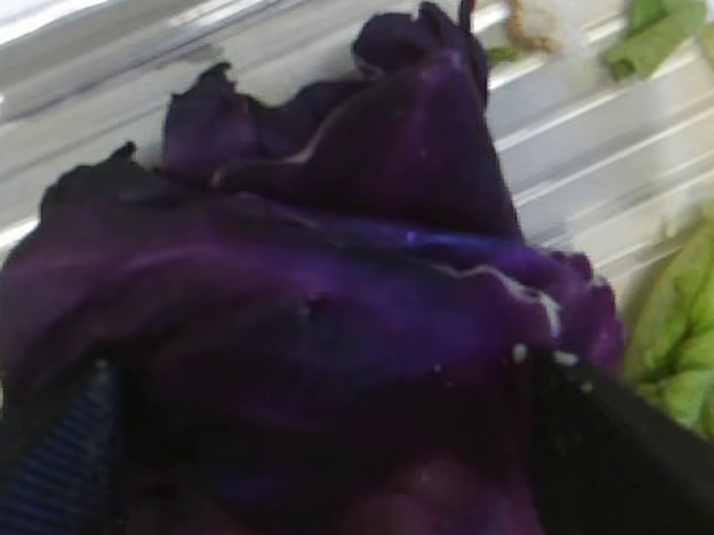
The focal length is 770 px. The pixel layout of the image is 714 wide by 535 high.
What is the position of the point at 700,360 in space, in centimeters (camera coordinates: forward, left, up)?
(14.7, -6.3, -1.7)

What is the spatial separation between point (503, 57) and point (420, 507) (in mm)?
78

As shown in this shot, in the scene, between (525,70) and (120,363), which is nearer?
(120,363)

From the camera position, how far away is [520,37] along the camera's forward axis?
138 mm

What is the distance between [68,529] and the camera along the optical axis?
99 millimetres

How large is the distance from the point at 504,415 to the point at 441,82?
0.050m

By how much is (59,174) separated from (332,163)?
50 mm

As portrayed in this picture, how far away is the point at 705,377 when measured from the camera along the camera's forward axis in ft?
0.483

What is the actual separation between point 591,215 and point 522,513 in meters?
0.058

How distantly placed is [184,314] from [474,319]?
0.042 meters

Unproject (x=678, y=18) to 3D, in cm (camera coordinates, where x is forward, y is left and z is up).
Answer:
(14.0, -5.7, 4.5)

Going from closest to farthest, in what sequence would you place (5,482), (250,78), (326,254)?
(5,482)
(326,254)
(250,78)

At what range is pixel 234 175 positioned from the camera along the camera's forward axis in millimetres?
116

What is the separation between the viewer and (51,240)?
11.2 centimetres

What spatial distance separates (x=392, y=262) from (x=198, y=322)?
0.029m

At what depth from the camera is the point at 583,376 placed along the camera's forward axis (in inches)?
4.25

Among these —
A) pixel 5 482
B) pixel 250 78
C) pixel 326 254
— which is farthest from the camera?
pixel 250 78

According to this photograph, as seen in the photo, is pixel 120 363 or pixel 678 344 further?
pixel 678 344

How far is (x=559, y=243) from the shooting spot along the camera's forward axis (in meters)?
0.150

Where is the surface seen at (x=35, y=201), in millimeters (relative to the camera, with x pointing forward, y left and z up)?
(131, 55, 11)

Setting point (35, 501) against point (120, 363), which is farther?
point (120, 363)

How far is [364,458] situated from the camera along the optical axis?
11.6 centimetres

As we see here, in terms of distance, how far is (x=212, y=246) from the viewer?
0.109 meters
